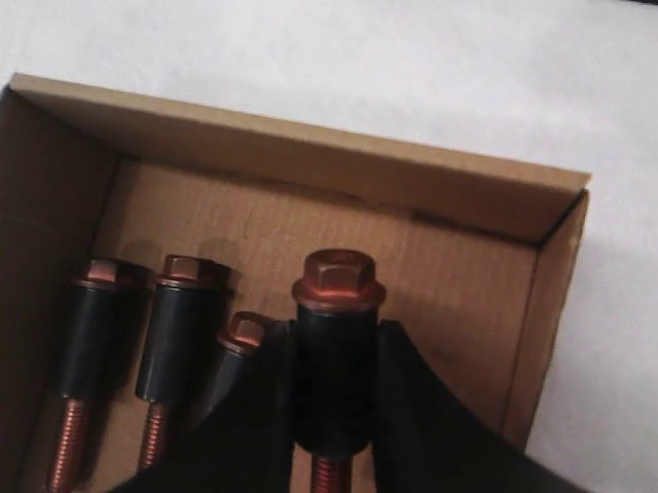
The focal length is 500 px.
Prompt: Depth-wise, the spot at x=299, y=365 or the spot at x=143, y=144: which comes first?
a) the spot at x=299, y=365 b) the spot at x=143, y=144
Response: a

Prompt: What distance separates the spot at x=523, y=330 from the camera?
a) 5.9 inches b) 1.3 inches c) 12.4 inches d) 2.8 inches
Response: a

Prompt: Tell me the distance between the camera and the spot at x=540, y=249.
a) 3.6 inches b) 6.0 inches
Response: b

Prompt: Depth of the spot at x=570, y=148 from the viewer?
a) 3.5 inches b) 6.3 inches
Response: b

